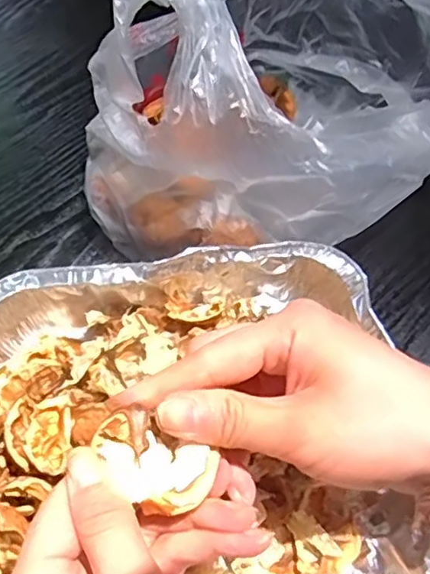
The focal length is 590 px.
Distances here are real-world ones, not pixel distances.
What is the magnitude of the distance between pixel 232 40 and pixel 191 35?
0.020m

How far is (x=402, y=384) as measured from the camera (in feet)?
0.694

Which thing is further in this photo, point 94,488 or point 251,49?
point 251,49

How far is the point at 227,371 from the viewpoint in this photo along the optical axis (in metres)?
0.226

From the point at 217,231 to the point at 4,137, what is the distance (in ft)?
0.704

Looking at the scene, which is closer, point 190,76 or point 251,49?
point 190,76

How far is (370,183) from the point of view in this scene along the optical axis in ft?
1.015

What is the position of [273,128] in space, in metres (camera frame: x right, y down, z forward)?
(0.027, -0.072, 0.265)

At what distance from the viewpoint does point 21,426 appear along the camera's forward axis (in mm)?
293

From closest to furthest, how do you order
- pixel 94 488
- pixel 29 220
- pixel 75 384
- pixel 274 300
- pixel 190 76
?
pixel 94 488 < pixel 190 76 < pixel 75 384 < pixel 274 300 < pixel 29 220

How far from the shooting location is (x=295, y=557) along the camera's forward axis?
0.268m

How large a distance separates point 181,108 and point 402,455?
6.66 inches

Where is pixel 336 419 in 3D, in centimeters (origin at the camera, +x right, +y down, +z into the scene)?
(4.3, 4.7, 20.9)

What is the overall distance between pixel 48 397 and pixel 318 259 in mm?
161

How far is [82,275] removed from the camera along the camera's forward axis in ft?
1.045

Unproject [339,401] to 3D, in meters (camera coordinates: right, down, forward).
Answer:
(0.045, 0.041, 0.209)

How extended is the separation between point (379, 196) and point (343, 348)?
0.139m

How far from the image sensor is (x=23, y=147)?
43.7 cm

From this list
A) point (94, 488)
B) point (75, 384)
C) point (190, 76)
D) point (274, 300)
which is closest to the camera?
point (94, 488)

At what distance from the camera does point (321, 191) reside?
0.960 ft

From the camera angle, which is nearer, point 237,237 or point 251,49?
point 237,237

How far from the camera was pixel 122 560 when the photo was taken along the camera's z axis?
19.3cm
